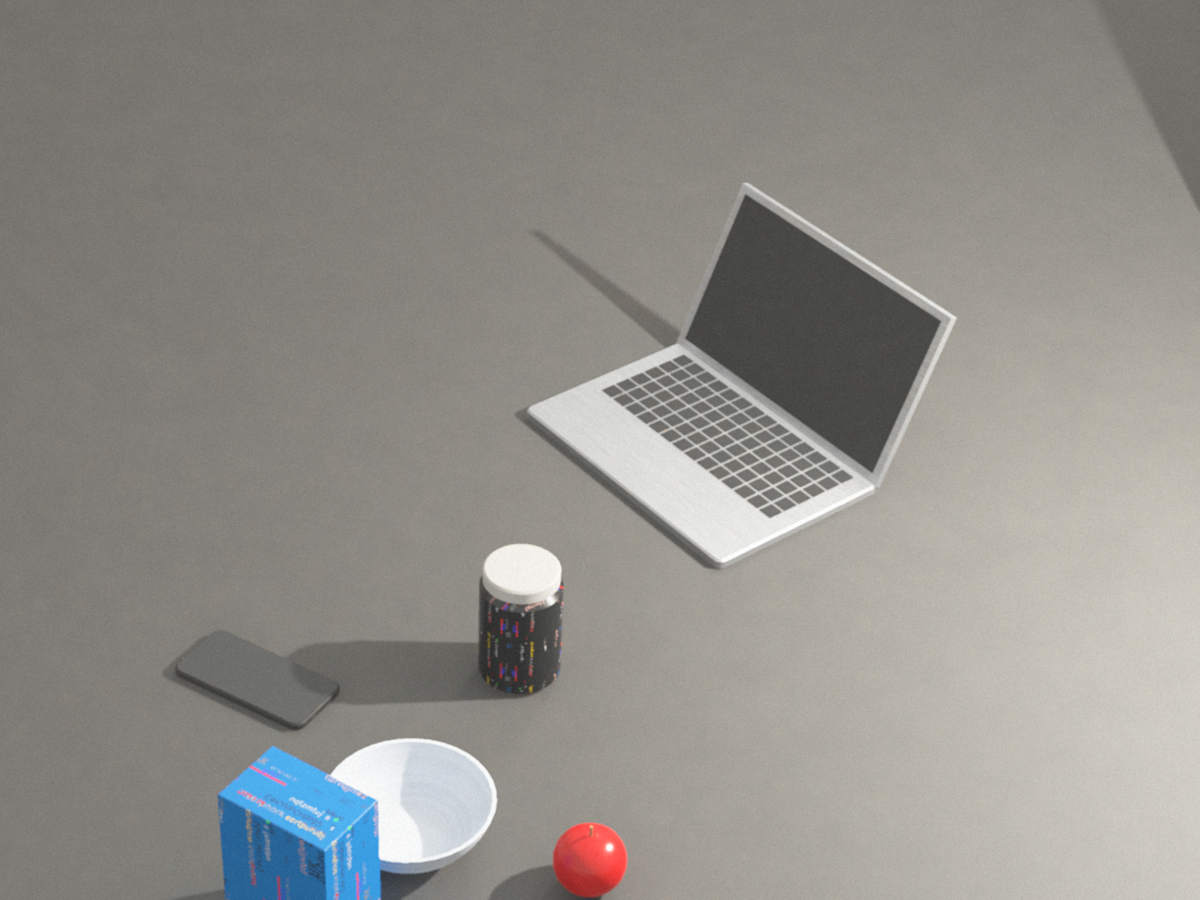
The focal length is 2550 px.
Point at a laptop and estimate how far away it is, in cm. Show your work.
Position in the image: (761, 390)
Endpoints: (649, 515), (857, 254)
Size in the image = sqrt((857 - 649)**2 + (515 - 254)**2) = 334 px
True size ~ 34.0 cm
Distance from the camera = focal length * true size / size in the image = 2550 * 34.0 / 334 = 259.6 cm
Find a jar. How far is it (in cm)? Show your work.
Position in the image: (520, 619)
Endpoints: (519, 693), (522, 544)
Size in the image = sqrt((522 - 519)**2 + (693 - 544)**2) = 149 px
True size ~ 13.4 cm
Distance from the camera = focal length * true size / size in the image = 2550 * 13.4 / 149 = 229.3 cm
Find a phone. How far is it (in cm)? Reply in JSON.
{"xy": [257, 679], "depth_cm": 226.9}
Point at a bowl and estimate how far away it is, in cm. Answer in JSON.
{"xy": [422, 801], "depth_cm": 215.7}
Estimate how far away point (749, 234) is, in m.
2.642
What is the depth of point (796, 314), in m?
2.596
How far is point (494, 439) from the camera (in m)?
2.582
